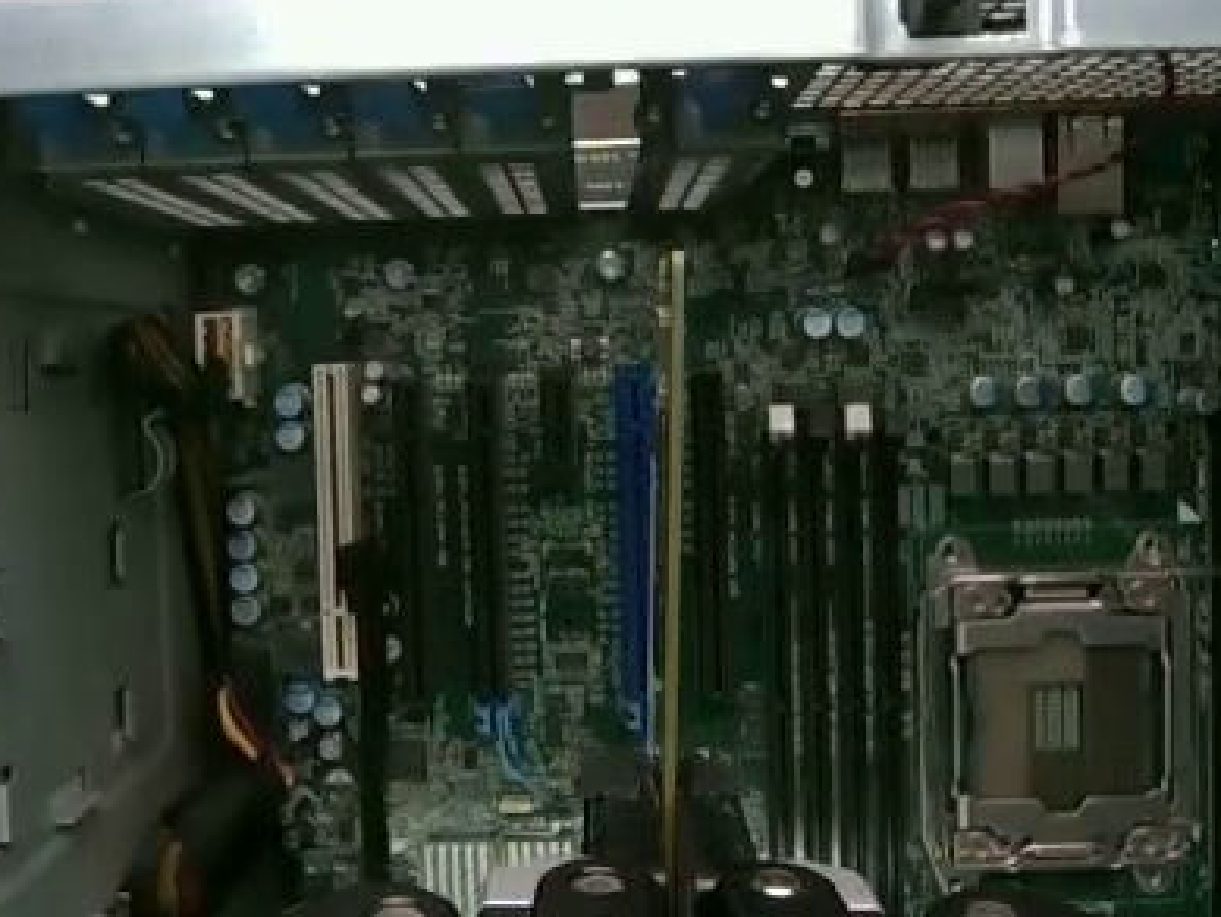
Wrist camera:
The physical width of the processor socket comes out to 7.1 centimetres.
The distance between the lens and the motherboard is 34.3 centimetres.
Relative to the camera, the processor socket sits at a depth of 34.2 centimetres.
